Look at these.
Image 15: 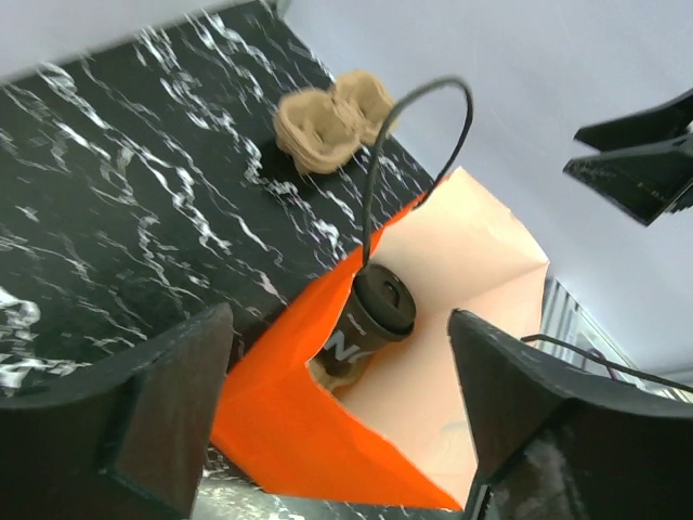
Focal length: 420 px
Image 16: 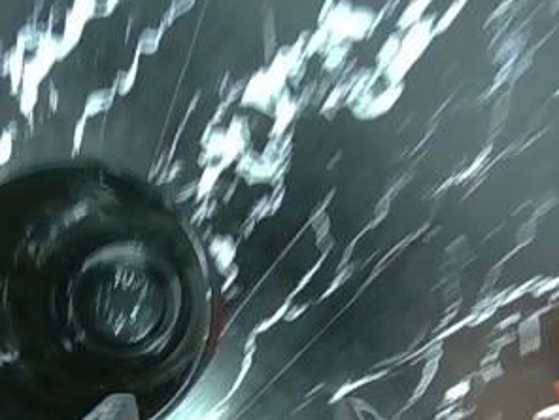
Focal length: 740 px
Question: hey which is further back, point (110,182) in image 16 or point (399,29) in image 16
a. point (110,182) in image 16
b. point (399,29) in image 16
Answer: b

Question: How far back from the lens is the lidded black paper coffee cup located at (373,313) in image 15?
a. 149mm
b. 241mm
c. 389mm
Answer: c

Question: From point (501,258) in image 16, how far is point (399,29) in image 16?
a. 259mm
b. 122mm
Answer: b

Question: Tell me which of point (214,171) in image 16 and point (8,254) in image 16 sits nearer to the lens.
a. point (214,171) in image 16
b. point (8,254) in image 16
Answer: b

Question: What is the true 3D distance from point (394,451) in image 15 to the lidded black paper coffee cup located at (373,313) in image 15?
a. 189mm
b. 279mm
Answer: a

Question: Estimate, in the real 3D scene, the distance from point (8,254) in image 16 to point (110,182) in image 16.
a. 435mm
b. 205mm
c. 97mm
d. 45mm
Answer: d

